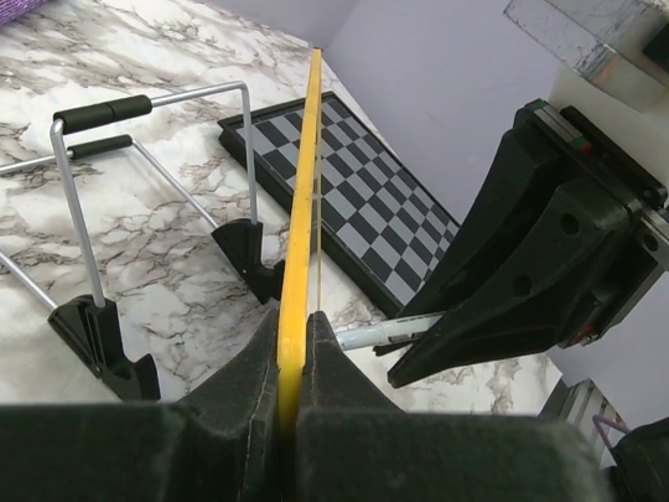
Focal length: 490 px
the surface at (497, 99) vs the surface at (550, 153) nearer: The surface at (550, 153)
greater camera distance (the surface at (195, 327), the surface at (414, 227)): The surface at (414, 227)
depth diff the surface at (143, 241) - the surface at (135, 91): -10.5 centimeters
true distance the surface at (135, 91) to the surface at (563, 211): 41.1 centimeters
